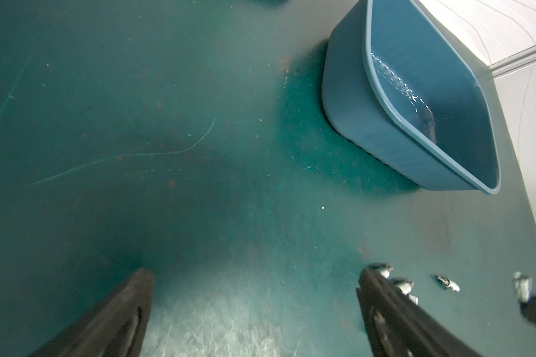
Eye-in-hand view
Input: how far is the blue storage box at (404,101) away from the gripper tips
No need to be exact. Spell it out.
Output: thirty-one centimetres
